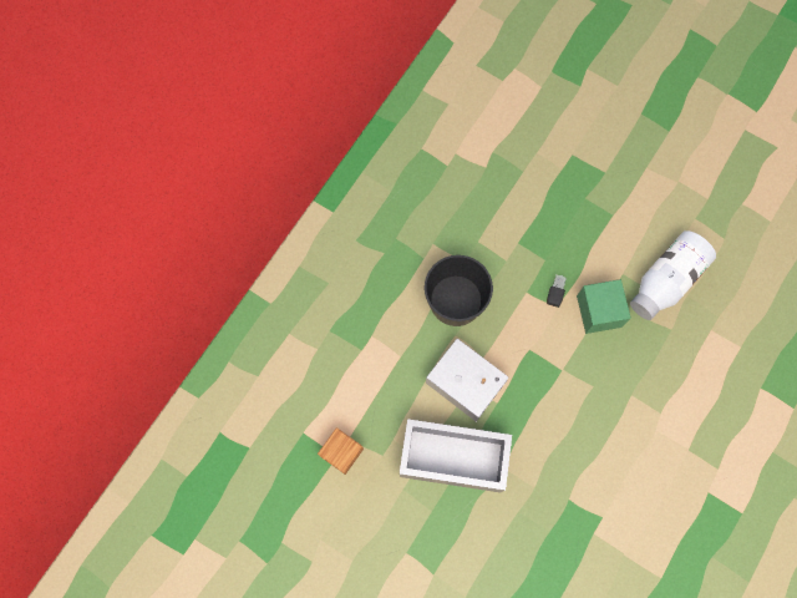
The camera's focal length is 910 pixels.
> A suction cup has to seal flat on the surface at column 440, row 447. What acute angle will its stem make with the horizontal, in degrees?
90
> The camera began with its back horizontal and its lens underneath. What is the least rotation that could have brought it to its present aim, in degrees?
15
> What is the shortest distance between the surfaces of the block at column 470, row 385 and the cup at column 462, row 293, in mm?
17
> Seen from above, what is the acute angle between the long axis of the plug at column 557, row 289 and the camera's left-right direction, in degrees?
73
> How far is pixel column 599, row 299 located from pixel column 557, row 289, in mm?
56
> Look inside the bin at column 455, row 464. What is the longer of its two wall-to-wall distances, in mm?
97
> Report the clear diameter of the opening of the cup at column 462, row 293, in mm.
70
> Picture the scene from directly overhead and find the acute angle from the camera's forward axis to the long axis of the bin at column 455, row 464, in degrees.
79
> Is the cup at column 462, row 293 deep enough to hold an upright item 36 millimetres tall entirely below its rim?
yes
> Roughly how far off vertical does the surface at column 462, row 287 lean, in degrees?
90
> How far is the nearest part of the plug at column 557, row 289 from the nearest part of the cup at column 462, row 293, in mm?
71
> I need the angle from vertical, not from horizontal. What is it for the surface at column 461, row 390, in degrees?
90
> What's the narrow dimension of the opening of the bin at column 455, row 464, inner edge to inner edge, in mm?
44
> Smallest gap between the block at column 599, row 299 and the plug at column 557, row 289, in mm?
15
